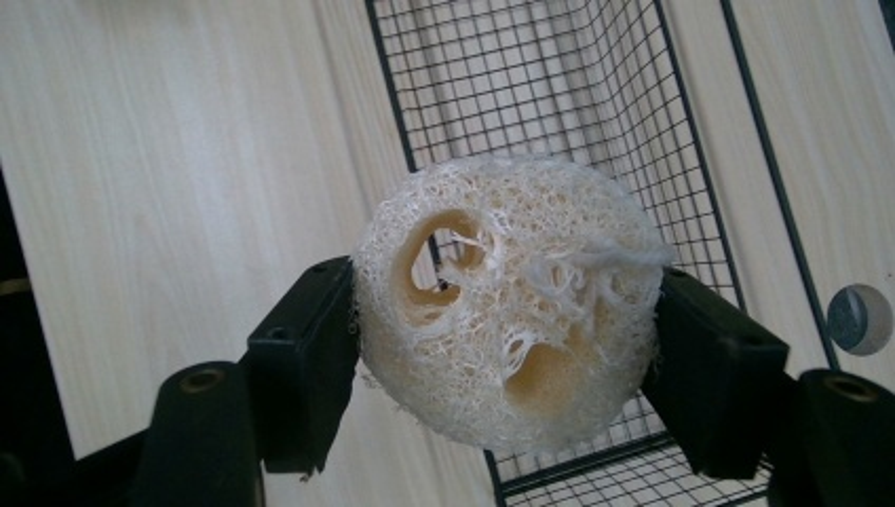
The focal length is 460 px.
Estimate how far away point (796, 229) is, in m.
0.312
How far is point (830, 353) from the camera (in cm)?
30.7
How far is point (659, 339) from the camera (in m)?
0.087
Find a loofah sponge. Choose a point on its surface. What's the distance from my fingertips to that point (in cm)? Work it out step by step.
Where the fingertips would meet: at (483, 280), depth ~ 11.2 cm
Loofah sponge: at (507, 353), depth ~ 8.3 cm
Forward = object depth - fingertip depth = 8.3 - 11.2 = -2.9 cm
Right of the fingertips ~ 0.2 cm
Down from the fingertips ~ 1.2 cm
Straight-line distance = sqrt(forward**2 + right**2 + down**2) = sqrt((-2.9)**2 + 0.2**2 + 1.2**2) = 3.1 cm
